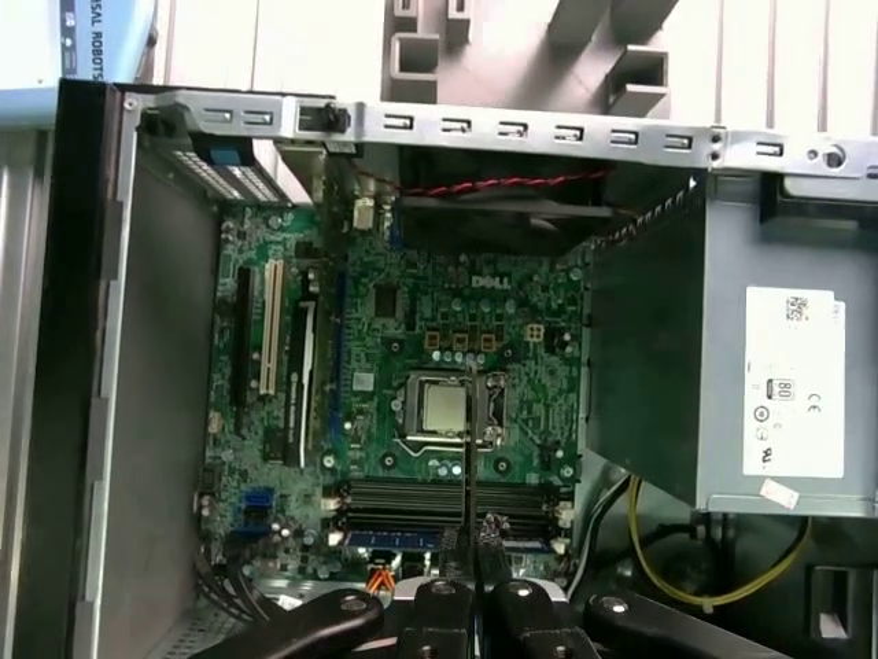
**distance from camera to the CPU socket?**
roughly 14.0 inches

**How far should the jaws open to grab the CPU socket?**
roughly 2.8 inches

